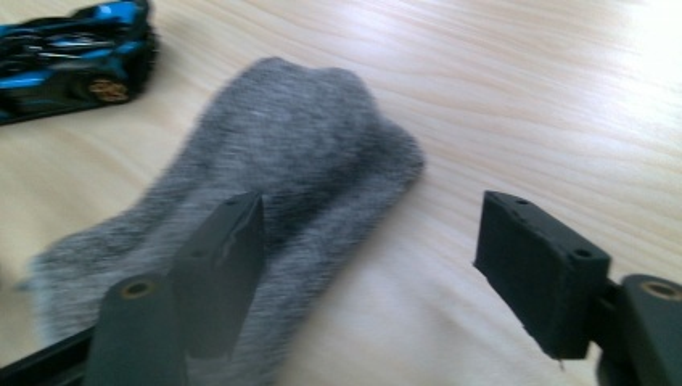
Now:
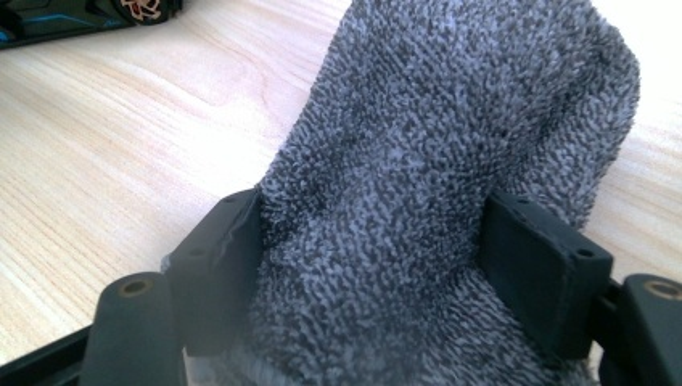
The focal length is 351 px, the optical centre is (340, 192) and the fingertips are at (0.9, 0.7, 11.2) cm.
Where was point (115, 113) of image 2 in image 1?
[81, 182]
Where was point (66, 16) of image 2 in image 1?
[51, 101]
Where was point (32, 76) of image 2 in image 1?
[24, 148]
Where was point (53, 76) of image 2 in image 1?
[39, 148]
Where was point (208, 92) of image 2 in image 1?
[153, 166]
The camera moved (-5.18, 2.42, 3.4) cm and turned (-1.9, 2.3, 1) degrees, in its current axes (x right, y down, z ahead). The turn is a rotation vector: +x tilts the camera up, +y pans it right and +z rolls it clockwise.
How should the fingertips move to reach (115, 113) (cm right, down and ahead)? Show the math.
In image 1: (81, 182)
Lens distortion: small
Without the rotation = (81, 182) rotated by (1.9, -2.3, -1) degrees = (58, 175)
Parallax in y = 175 - 113 = 62 px
Pixels from centre = 175 - 192 = -17 px
Depth = (focal length × move down - pixels from centre × move ahead) / parallax = (351 × 2.42 - (-17) × 3.4) / 62 = (849.42 - (-57.8)) / 62 = 907.22 / 62 = 14.6 cm
Right of the camera = (x - centre x) × depth / focal length = (115 - 340) × 14.6 / 351 = -9.4 cm
Down from the camera = (y - centre y) × depth / focal length = (113 - 192) × 14.6 / 351 = -3.3 cm
Offset = (right, down, depth) - fingertips = (-9.4, -3.3, 14.6) - (0.9, 0.7, 11.2) = (-10.3, -4.0, 3.4) cm
Would the fingertips close on that exact spot? no
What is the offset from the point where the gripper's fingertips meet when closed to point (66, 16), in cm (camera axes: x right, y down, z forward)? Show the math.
In image 1: (51, 101)
Lens distortion: small
Without the rotation = (51, 101) rotated by (1.9, -2.3, -1) degrees = (22, 90)
Parallax in y = 90 - 16 = 74 px
Pixels from centre = 90 - 192 = -102 px
Depth = (focal length × move down - pixels from centre × move ahead) / parallax = (351 × 2.42 - (-102) × 3.4) / 74 = (849.42 - (-346.8)) / 74 = 1196.22 / 74 = 16.2 cm
Right of the camera ≈ -12.8 cm
Down from the camera ≈ -8.2 cm
Offset = (right, down, depth) - fingertips = (-12.8, -8.2, 16.2) - (0.9, 0.7, 11.2) = (-13.7, -8.9, 5.0) cm
Would the fingertips close on that exact spot? no
